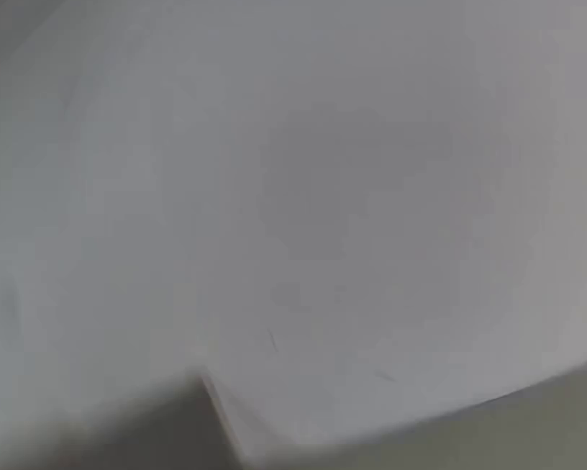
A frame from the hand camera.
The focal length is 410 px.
(1) What's the z-distance of the spot at (288, 232) from the camera? A rough figure will do. Don't use digits.
Solution: one hundred thirty-two centimetres
(2) Measure how much further back the spot at (165, 327) is relative to the spot at (457, 183). A rough figure will do. Don't use digits.
Solution: thirty centimetres
(3) Need depth of the spot at (399, 381) from the camera. A rough figure will do. Don't use digits.
Solution: one hundred seventeen centimetres
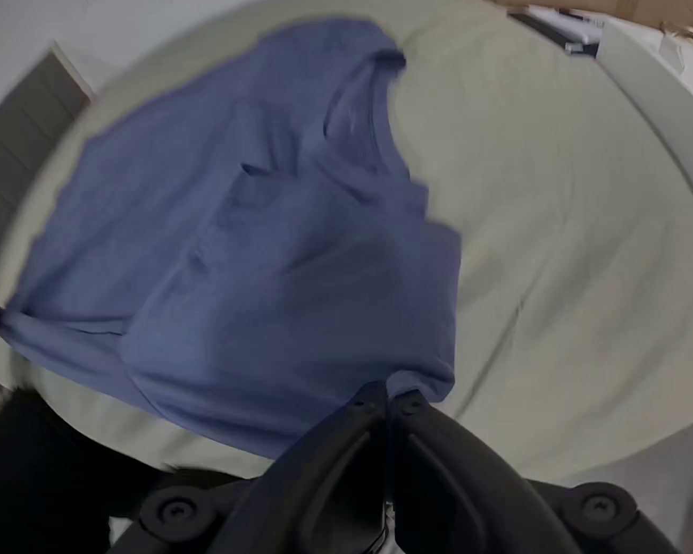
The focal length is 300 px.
(4) What's the z-distance of the spot at (553, 114) from the camera? A rough figure will do. Don't use digits.
Solution: twenty centimetres
(5) Measure how much further back the spot at (215, 233) is relative to the spot at (465, 349). A rough figure will do. Don't use digits.
Solution: seven centimetres
(6) Need depth of the spot at (510, 418) from the camera. A rough figure will do. Don't use digits.
Solution: thirteen centimetres
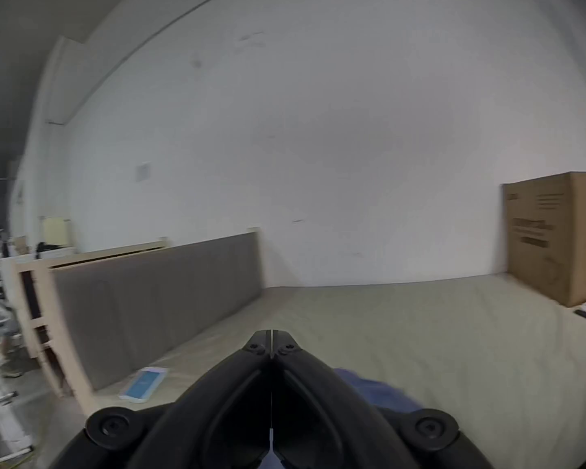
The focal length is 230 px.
(7) What's the z-distance of the spot at (150, 64) from the camera? A rough figure will do. Don't use digits.
Solution: one hundred sixty-five centimetres
(8) Measure how much further back the spot at (183, 217) is relative to the spot at (208, 365). A rough figure will do. Don't use digits.
Solution: one hundred four centimetres
(9) Need depth of the spot at (234, 85) from the camera. A rough figure will do. Don't use digits.
Solution: one hundred forty centimetres
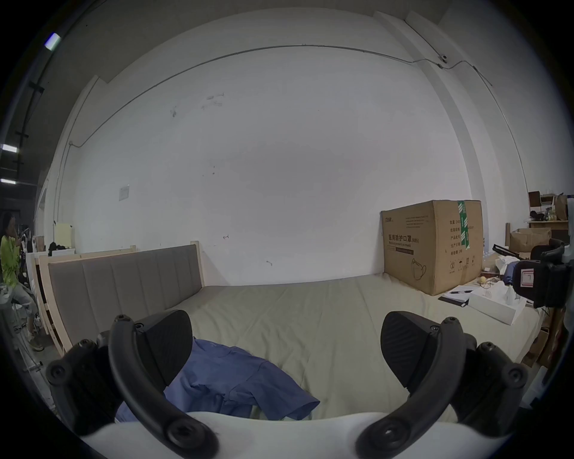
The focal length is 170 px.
(10) What's the z-distance of the spot at (160, 147) from the camera? A rough figure will do. Don't use digits.
Solution: one hundred thirty-three centimetres
(11) Need depth of the spot at (341, 262) from the camera. A rough figure will do. Don't use digits.
Solution: one hundred twenty-five centimetres
